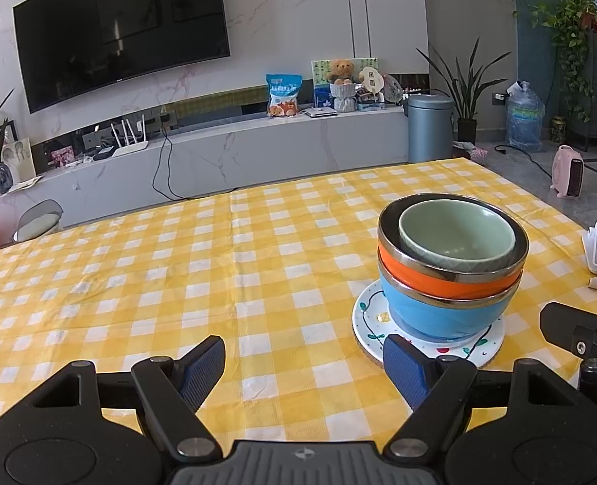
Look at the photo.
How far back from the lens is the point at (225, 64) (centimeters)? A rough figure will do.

Approximately 181 centimeters.

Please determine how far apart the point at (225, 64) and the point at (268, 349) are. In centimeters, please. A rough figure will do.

It comes to 187 centimeters.

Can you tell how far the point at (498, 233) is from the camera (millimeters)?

I'd say 279 millimeters.

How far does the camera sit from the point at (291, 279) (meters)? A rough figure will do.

Around 0.44 meters.

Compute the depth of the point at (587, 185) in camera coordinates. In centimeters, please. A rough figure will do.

I'd estimate 155 centimeters.

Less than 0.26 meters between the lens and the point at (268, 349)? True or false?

False

